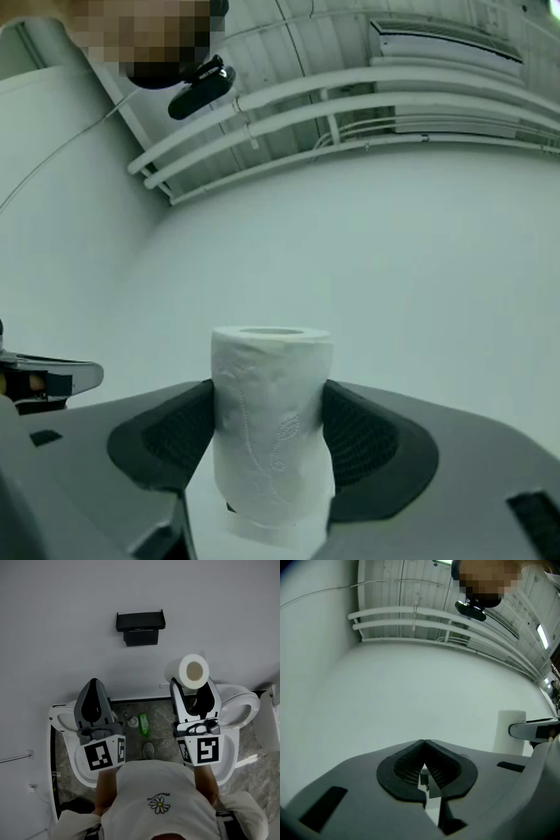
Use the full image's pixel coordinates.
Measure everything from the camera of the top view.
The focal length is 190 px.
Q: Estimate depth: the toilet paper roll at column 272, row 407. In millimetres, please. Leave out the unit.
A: 76
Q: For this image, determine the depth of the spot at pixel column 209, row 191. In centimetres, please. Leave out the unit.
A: 147.8
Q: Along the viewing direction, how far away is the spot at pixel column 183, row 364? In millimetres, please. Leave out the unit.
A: 520
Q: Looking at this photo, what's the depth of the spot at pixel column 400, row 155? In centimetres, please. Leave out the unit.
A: 97.3
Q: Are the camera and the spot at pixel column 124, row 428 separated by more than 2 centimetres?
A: yes
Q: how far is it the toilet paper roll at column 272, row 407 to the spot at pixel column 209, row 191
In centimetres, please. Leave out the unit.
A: 172.2
